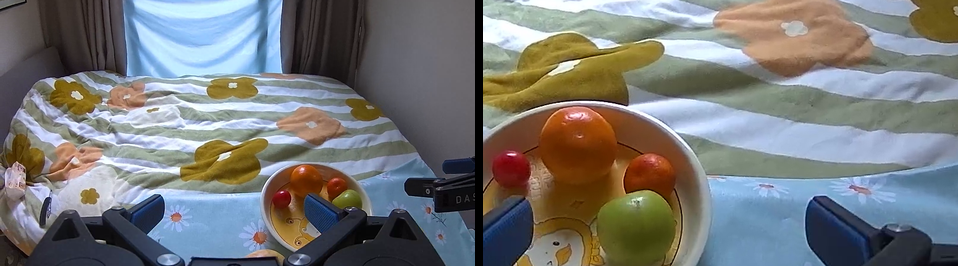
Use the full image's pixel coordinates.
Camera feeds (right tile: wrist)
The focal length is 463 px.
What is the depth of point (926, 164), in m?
0.566
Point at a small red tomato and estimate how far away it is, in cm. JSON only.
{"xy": [510, 168], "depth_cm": 33.9}
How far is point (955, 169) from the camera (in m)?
0.367
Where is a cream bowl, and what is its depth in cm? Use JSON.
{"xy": [696, 201], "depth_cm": 32.1}
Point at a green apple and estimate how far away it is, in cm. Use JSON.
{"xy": [637, 227], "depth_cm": 28.5}
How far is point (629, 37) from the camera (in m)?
0.803
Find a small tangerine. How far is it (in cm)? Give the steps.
Location: (650, 173)
Opposite edges: (626, 171), (675, 178)
Apparent span = sqrt((675 - 626)^2 + (178 - 171)^2) = 49 px
Physical span ≈ 3.7 cm
Distance from the camera = focal length * physical span / apparent span = 463 * 3.7 / 49 = 35.0 cm
